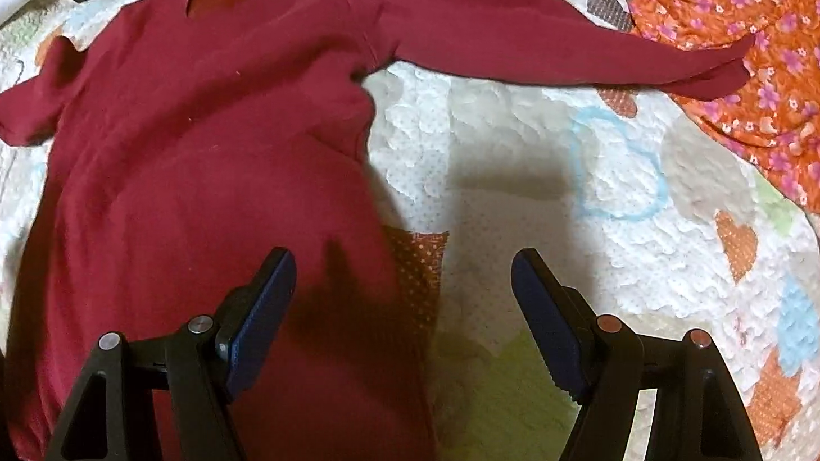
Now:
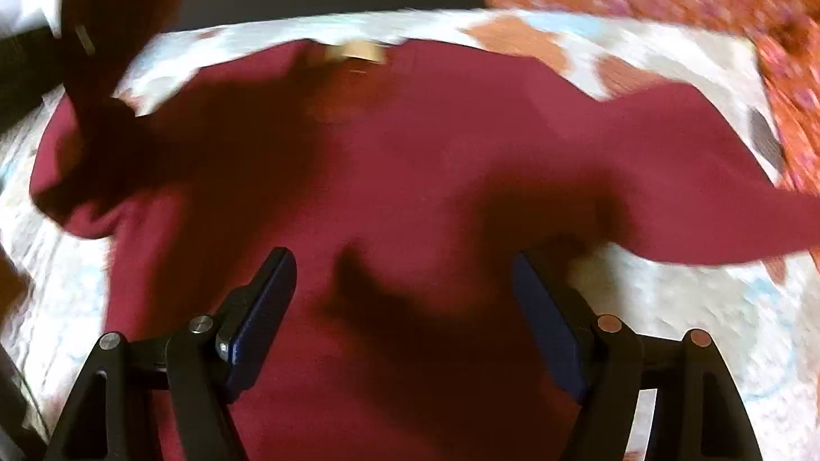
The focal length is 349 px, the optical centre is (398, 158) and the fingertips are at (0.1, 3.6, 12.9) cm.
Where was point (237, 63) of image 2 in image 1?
out of view
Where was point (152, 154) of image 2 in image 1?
[85, 72]
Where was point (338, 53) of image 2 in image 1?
out of view
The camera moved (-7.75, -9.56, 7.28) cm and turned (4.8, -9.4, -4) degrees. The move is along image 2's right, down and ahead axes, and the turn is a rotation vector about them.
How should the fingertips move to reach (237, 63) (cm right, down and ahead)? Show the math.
Match in image 1: out of view, so can't triangulate
Depth ≈ 29.9 cm
Right of the camera ≈ -15.4 cm
Down from the camera ≈ -9.1 cm
From the fingertips = (right, down, depth) − fingertips = (-15.4, -9.1, 29.9) − (0.1, 3.6, 12.9) = (-15.5, -12.7, 17.0) cm
Would closing now pinch that exact spot? no
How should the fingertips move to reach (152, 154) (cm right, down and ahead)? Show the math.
Match in image 1: (85, 72)
Lens distortion: too large to triangulate
Depth ≈ 25.6 cm
Right of the camera ≈ -22.1 cm
Down from the camera ≈ -0.4 cm
From the fingertips = (right, down, depth) − fingertips = (-22.1, -0.4, 25.6) − (0.1, 3.6, 12.9) = (-22.2, -4.0, 12.7) cm
Would closing now pinch that exact spot? no
